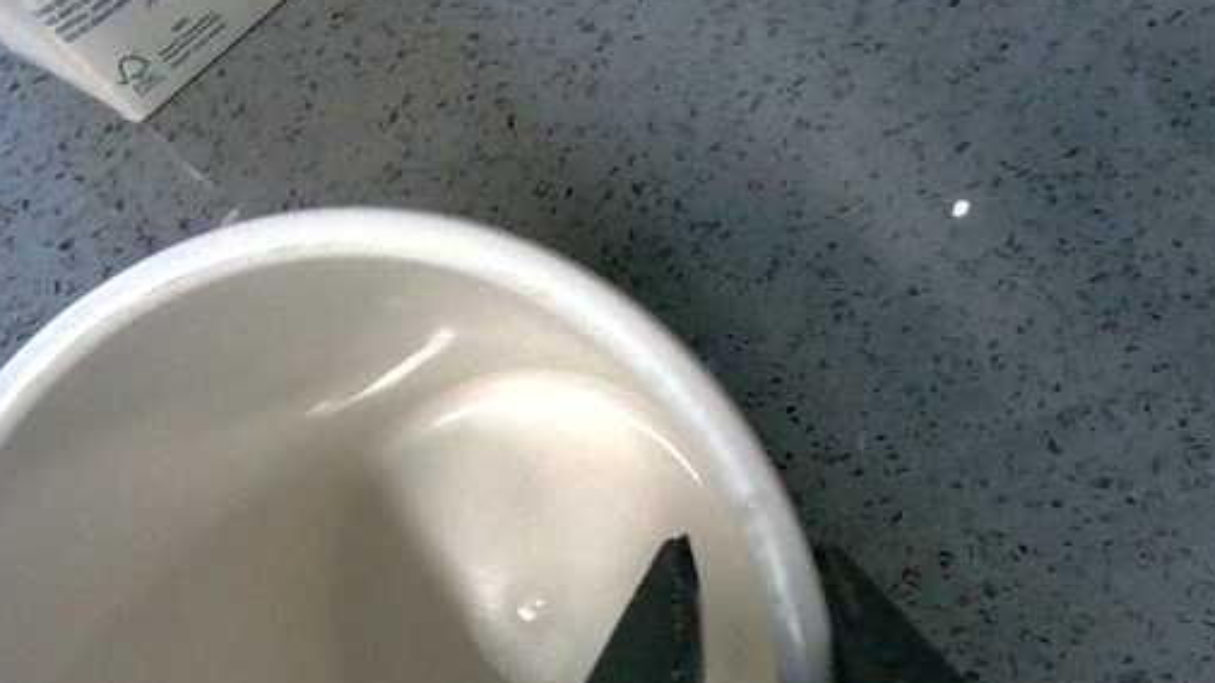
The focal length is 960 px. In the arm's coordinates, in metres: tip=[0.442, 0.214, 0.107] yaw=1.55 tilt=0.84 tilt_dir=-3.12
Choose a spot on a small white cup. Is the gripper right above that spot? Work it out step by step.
Small white cup: pixel (164, 636)
Going straight down, the gripper lands at: (709, 560)
Offset right in the image ≈ -0.070 m
Offset up in the image ≈ -0.008 m
Image right, in the arm's axes = (cos(yaw), sin(yaw)) = (cos(1.55), sin(1.55)) = (0.021, 1.000)
Image up, in the arm's axes = (-sin(yaw), cos(yaw)) = (-1.000, 0.021)
Move = offset right × image right + offset up × image up = -0.070 × (0.021, 1.000) + (-0.008) × (-1.000, 0.021) = (0.007, -0.070) m
Goal = tip + move = (0.442, 0.214) + (0.007, -0.070) = (0.449, 0.144) m
Length of the move = √(0.007² + (-0.070)²) = 0.070 m
Lined up (within 0.02 m)? 0.070 ≥ 0.02, so no
